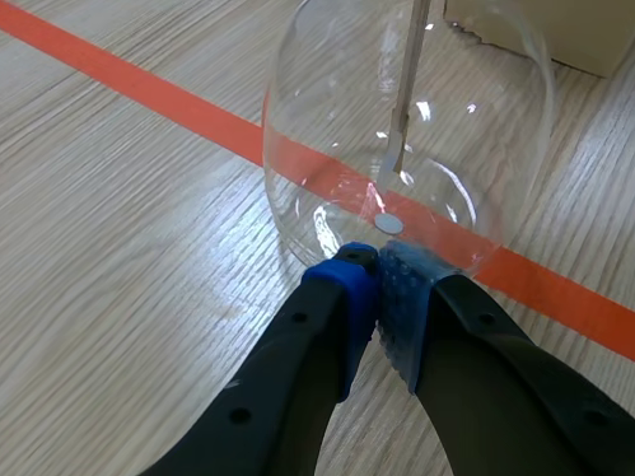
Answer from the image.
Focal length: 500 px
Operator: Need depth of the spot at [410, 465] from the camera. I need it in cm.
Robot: Approx. 15.2 cm
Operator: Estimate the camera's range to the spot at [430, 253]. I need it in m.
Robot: Approx. 0.134 m
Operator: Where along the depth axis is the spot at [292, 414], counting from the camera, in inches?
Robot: Approx. 3.2 in
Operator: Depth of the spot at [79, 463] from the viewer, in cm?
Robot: Approx. 15.5 cm
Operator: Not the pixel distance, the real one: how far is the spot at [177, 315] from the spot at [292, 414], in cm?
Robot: Approx. 11.1 cm
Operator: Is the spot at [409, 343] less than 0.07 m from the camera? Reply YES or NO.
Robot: NO
